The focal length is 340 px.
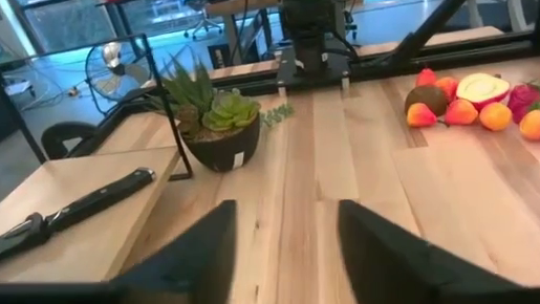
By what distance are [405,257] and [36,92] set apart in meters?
4.459

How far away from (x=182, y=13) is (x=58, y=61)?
1.620 meters

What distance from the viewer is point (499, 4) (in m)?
1.846

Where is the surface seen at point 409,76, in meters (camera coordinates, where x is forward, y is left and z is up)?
(0.566, -0.230, 0.125)

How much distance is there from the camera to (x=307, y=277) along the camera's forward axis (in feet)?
0.910

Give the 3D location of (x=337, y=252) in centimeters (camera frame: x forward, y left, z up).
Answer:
(29.4, -5.8, -8.7)

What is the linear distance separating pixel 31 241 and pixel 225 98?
0.248 m

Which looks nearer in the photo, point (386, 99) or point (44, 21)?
point (386, 99)

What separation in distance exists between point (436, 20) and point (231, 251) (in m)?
0.560

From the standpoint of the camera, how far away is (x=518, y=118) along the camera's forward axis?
0.394 metres

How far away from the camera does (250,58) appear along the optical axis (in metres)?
2.284

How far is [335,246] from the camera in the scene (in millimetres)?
299

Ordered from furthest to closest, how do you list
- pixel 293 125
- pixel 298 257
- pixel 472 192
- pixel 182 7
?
1. pixel 182 7
2. pixel 293 125
3. pixel 472 192
4. pixel 298 257

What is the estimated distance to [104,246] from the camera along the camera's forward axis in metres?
0.284

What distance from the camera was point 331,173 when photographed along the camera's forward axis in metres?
0.388

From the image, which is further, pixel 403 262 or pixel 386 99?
pixel 386 99

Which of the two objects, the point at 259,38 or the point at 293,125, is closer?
the point at 293,125

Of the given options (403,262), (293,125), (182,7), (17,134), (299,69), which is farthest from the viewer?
(182,7)

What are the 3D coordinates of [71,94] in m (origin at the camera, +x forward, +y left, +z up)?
(3.544, 2.108, 0.607)

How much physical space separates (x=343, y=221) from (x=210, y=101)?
34.2 centimetres

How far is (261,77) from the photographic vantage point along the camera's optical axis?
0.651 m

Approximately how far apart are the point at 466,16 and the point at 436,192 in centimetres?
195.1

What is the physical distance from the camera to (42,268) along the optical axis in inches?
10.65
